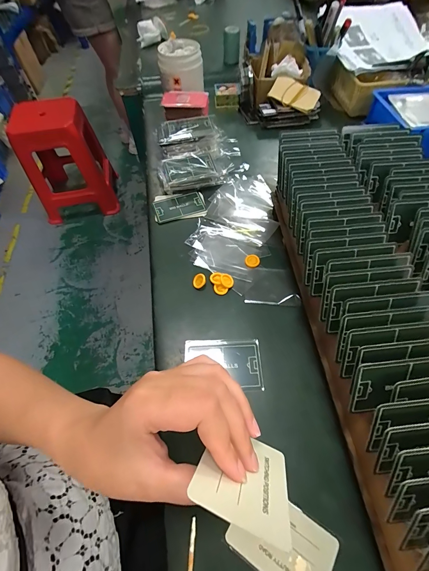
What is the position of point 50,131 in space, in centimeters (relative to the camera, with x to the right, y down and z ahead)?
(-71.5, -67.6, 116.4)

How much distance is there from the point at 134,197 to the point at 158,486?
1.655 meters

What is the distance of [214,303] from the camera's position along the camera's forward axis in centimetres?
35.6

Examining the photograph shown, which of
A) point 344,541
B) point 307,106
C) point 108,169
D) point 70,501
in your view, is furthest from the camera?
point 108,169

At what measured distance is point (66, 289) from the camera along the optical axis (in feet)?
4.152

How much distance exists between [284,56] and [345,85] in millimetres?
146

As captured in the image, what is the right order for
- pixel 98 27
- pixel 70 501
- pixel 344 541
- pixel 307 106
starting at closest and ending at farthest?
pixel 344 541 → pixel 70 501 → pixel 307 106 → pixel 98 27

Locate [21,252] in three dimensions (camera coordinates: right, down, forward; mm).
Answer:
(-1017, -171, 1402)

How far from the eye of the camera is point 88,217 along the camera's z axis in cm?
151.6

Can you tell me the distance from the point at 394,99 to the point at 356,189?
1.246 ft

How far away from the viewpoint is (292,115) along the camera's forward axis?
55.6cm

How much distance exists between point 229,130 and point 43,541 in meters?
0.697

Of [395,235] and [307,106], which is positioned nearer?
[395,235]

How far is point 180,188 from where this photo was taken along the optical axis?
46.1cm

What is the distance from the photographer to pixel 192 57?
0.547m

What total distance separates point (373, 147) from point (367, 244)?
169 mm

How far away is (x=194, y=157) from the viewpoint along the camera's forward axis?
466 mm

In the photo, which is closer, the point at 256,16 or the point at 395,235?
the point at 395,235

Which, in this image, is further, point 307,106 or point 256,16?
point 256,16

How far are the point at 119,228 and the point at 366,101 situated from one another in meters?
1.261

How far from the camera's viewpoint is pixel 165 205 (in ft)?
1.484

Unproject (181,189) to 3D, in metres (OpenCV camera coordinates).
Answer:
(-0.057, -0.166, 0.462)

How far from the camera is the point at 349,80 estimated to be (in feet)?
1.802
